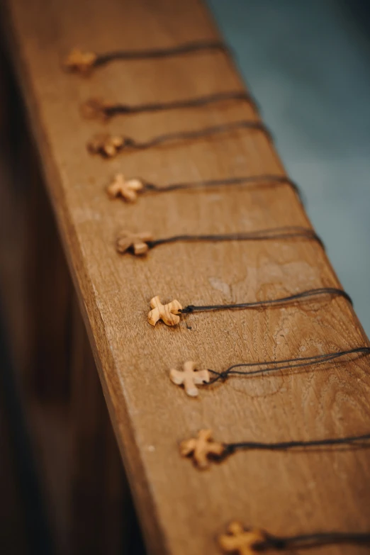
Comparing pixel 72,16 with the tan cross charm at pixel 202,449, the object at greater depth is pixel 72,16.
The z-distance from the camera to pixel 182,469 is 43.0 centimetres.
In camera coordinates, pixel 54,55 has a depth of 61.2 centimetres.
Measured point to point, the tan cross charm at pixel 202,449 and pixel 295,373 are 7.4 centimetres apart.
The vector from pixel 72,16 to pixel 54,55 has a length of 4.9 centimetres.
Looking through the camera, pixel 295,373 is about 46.8 centimetres away.
